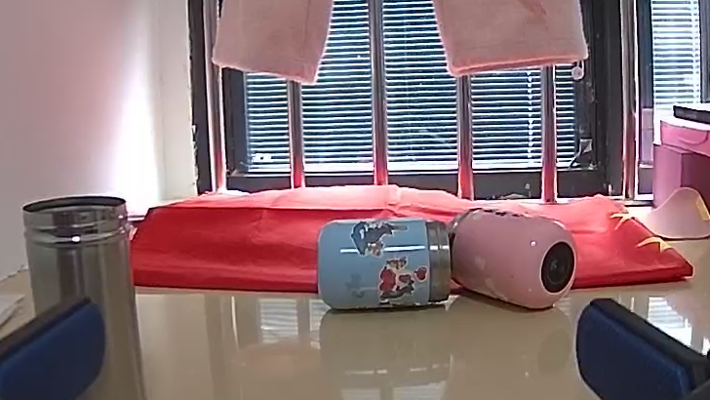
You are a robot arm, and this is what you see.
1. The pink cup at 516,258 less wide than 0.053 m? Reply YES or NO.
NO
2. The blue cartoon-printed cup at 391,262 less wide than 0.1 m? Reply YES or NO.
YES
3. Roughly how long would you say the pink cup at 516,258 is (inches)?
about 4.7 in
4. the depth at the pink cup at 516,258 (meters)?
about 0.630 m
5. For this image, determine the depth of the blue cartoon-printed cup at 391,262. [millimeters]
about 639 mm
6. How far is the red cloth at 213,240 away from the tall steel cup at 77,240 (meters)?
about 0.495 m
